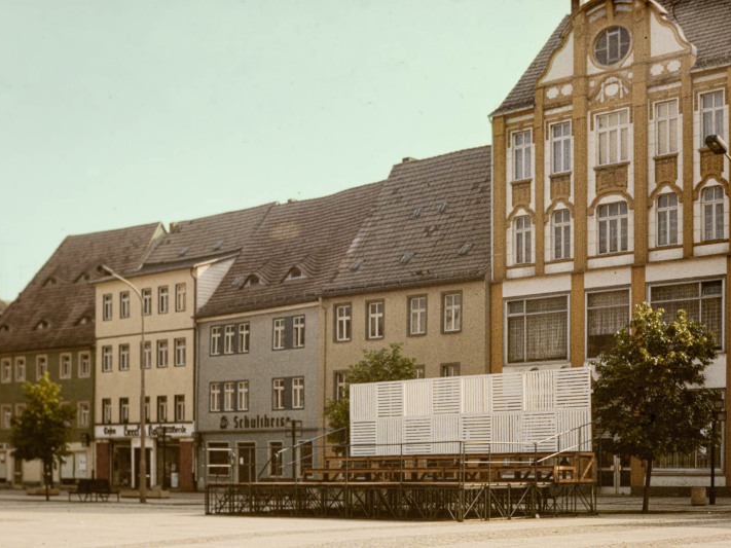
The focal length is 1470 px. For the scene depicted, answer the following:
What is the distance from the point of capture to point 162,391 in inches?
2874

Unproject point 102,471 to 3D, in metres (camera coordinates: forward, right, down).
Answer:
(76.03, -13.61, 10.21)

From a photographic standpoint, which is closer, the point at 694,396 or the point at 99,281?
the point at 694,396

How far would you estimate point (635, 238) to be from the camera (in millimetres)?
49161

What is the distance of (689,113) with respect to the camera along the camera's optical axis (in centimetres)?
4783

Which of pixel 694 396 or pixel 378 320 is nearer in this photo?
pixel 694 396

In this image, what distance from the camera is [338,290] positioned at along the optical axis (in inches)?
2430

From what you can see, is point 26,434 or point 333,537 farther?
point 26,434

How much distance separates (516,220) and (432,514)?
21273mm

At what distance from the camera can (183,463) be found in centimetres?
7006

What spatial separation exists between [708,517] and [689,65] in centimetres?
1941

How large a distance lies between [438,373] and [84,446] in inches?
1101

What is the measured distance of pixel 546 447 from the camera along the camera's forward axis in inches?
1469

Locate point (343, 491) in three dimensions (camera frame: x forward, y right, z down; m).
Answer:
(35.93, -0.53, 5.32)

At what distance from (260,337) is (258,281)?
3.33m

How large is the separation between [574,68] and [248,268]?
2388cm

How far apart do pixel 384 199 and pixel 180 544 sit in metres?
39.6

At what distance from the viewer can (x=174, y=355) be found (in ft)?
238

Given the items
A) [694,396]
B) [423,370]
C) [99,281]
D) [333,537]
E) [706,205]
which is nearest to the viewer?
[333,537]

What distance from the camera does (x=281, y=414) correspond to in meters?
64.7

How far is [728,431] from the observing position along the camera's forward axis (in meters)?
45.8

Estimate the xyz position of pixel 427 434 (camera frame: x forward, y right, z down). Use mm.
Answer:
(40701, 1705, 4433)

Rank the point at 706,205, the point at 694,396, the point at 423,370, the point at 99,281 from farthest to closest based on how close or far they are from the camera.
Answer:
the point at 99,281 > the point at 423,370 > the point at 706,205 > the point at 694,396
